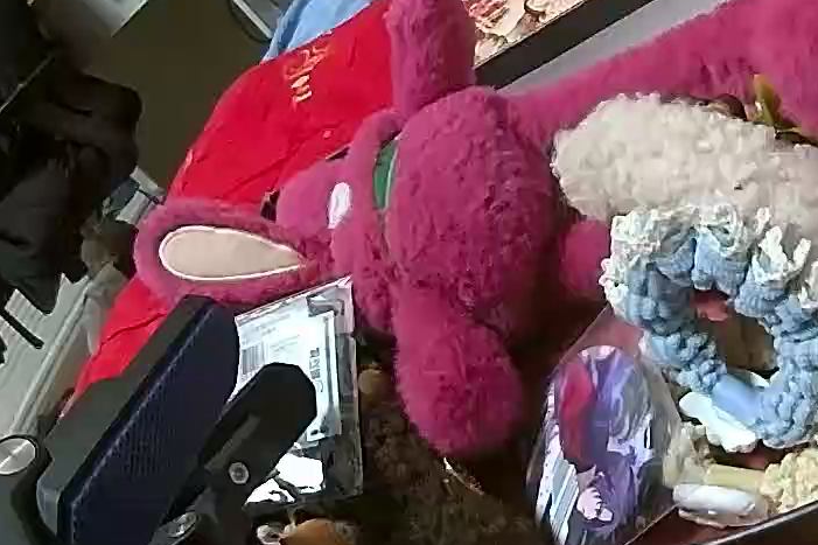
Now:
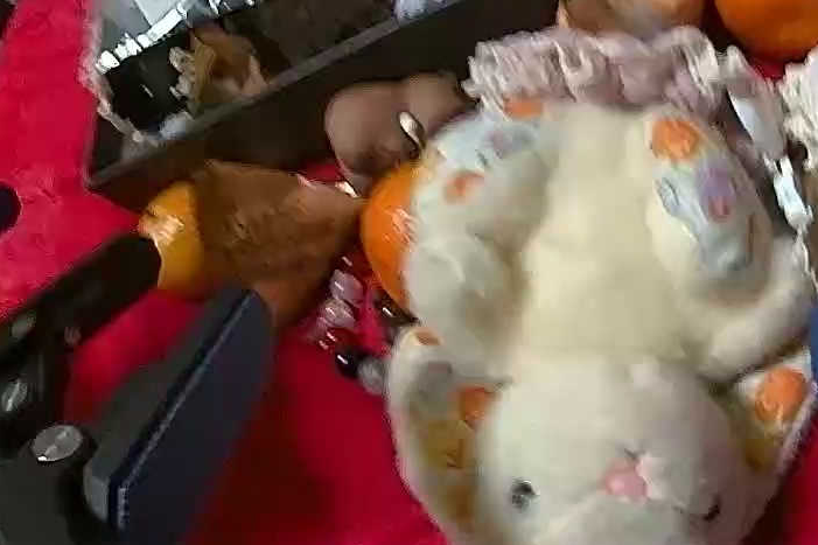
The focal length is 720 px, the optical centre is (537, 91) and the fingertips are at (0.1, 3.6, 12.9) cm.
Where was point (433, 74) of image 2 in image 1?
out of view
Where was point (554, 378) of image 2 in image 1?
out of view
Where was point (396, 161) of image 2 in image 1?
out of view
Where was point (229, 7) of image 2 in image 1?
[321, 495]
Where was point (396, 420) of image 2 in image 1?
out of view
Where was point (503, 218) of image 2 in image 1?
out of view
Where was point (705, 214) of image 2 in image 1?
out of view
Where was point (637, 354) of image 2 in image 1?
out of view
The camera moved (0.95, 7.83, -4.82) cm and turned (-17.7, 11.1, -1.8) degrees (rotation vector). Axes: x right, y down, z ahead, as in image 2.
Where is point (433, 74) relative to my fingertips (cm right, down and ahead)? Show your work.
Match in image 1: out of view, so can't triangulate
Estimated depth ≈ 20.4 cm
Right of the camera = (x - centre x) × depth / focal length = (433 - 537) × 20.4 / 720 = -2.9 cm
Down from the camera = (y - centre y) × depth / focal length = (74 - 91) × 20.4 / 720 = -0.5 cm
From the fingertips = (right, down, depth) - fingertips = (-2.9, -0.5, 20.4) - (0.1, 3.6, 12.9) = (-3.0, -4.1, 7.5) cm
Is that point where the fingertips would close? no
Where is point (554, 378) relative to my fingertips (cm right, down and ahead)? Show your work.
Match in image 1: out of view, so can't triangulate
Estimated depth ≈ 11.6 cm
Right of the camera ≈ 0.3 cm
Down from the camera ≈ 4.9 cm
From the fingertips = (right, down, depth) - fingertips = (0.3, 4.9, 11.6) - (0.1, 3.6, 12.9) = (0.2, 1.3, -1.3) cm
Is that point where the fingertips would close? yes
